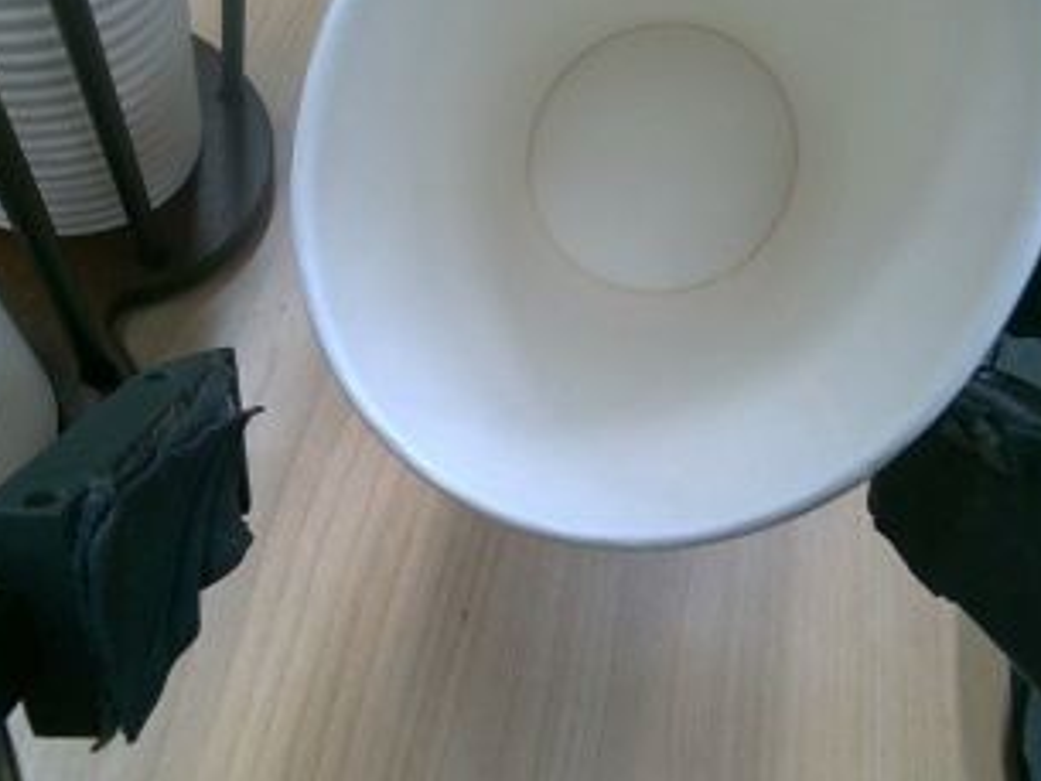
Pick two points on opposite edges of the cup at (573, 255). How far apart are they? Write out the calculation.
Physical size: about 7.9 cm
Edge pixels: (298, 255), (1039, 255)
Apparent size = 1039 - 298 = 741 px
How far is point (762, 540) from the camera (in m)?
0.236
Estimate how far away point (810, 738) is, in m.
0.214
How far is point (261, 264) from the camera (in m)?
0.230
